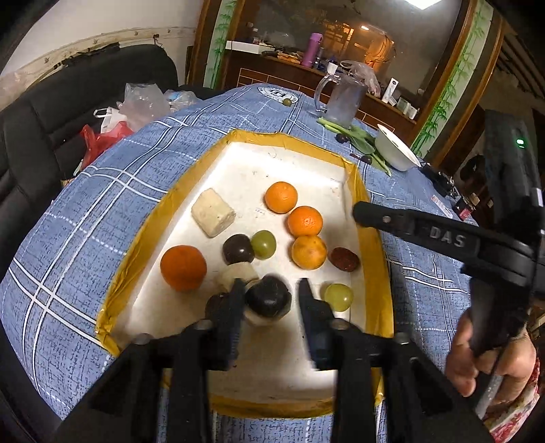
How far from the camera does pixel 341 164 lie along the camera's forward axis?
27.9 centimetres

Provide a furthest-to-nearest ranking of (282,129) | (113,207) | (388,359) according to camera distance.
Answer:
(282,129), (113,207), (388,359)

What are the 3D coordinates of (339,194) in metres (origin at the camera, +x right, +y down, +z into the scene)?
(0.097, -0.050, 0.286)

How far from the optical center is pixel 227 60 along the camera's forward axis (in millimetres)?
945

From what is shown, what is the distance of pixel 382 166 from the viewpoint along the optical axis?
16.21 inches

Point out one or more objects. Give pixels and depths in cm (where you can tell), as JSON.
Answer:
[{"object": "red fruit", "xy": [344, 259], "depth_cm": 19.5}, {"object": "blurred dark plum", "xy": [269, 296], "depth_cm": 11.1}, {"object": "black sofa", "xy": [68, 102]}]

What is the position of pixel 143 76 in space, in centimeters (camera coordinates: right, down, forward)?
(-65.4, -78.1, 70.4)

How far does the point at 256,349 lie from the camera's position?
0.136m

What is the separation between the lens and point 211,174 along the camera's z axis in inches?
9.46

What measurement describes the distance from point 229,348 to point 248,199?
18.3 centimetres

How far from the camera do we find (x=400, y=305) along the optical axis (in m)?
0.193

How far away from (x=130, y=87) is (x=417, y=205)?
916mm

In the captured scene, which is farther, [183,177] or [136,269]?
[183,177]

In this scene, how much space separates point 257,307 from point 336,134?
1.553 feet

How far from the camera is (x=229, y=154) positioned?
274mm

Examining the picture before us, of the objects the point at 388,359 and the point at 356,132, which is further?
the point at 356,132

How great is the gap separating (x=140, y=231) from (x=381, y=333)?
0.188 metres

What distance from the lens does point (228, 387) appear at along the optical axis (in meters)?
0.112
